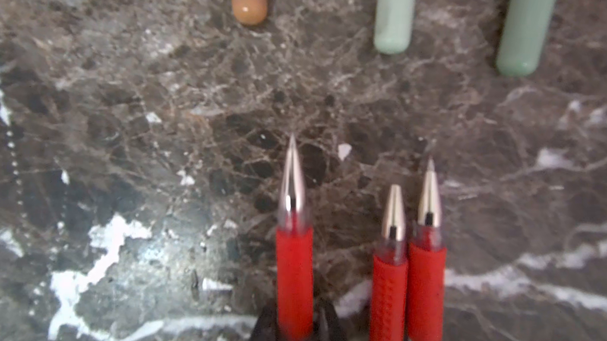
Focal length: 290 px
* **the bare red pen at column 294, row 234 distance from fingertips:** 3 centimeters
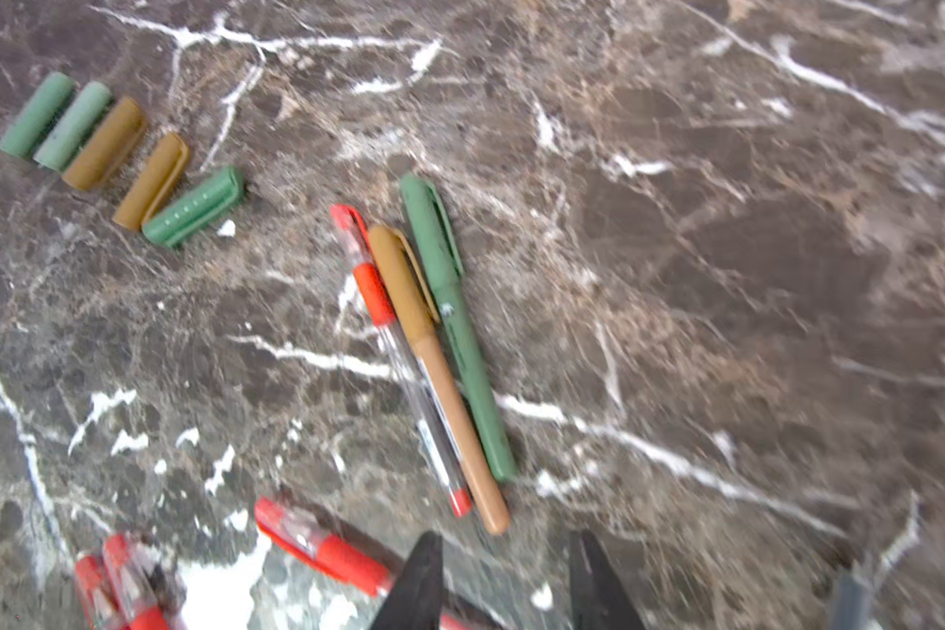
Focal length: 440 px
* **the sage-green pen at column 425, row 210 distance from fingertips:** 15 centimeters
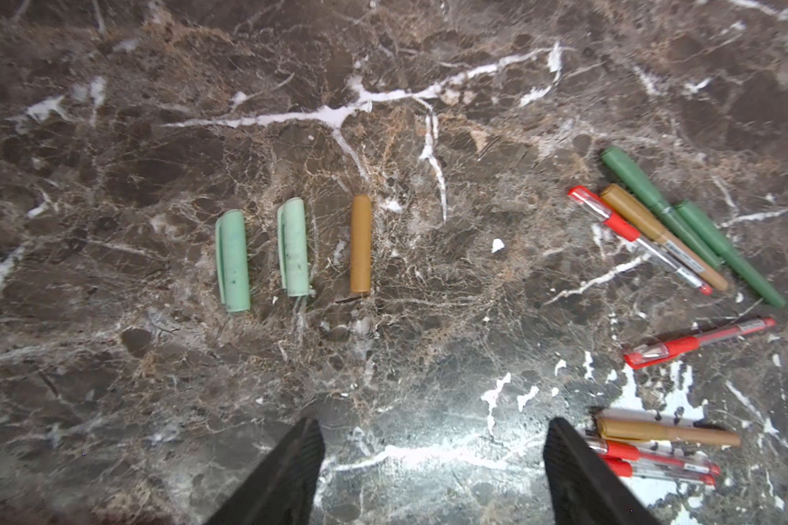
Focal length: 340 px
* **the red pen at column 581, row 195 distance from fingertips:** 21 centimeters
